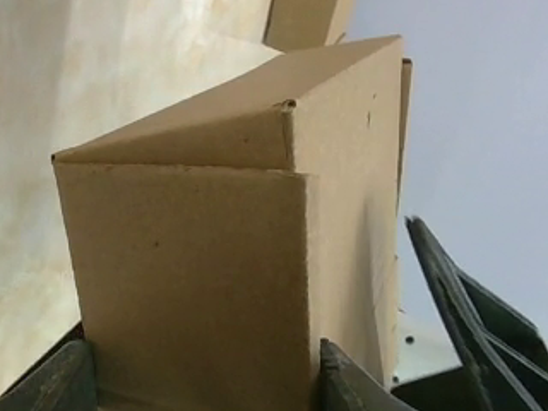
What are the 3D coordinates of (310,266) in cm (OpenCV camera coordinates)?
(0.6, 1.1, 11.8)

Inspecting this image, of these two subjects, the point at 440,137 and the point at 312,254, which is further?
the point at 440,137

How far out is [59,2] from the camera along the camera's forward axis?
0.873 feet

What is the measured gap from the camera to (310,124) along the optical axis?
0.403 feet

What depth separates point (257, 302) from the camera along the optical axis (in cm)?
12.0

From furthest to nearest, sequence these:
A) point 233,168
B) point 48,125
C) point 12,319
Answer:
1. point 12,319
2. point 48,125
3. point 233,168

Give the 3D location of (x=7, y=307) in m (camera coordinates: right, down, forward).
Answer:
(-0.126, 0.048, 0.302)

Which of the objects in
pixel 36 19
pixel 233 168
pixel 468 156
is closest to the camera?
pixel 233 168

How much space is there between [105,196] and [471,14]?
2.328 feet

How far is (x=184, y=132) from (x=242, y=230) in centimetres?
2.0

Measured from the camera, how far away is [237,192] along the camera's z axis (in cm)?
11.5

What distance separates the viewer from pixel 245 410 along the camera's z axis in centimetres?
12.8

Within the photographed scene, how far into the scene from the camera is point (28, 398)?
3.97 inches

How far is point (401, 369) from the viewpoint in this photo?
52.8 cm

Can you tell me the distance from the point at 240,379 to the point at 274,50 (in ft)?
1.59

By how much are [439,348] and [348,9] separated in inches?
11.78

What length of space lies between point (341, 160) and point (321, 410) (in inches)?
2.17

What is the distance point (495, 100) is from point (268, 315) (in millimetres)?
717

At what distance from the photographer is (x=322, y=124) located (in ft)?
0.43

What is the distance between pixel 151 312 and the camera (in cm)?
12.7

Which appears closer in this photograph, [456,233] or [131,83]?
[131,83]

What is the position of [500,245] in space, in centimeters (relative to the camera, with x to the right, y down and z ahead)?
(27.0, 5.0, 83.5)

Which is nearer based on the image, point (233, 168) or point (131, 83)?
point (233, 168)
